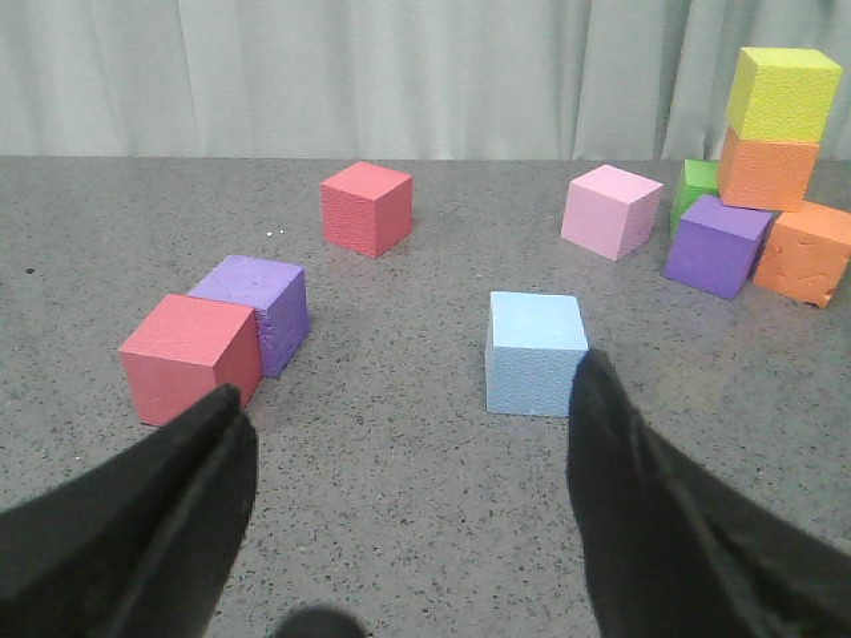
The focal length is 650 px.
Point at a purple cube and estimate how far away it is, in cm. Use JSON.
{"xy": [270, 286], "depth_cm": 45.4}
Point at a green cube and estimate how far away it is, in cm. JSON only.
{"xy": [698, 178], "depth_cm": 61.7}
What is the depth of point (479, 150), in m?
0.80
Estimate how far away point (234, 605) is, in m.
0.33
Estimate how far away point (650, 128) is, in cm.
78.5
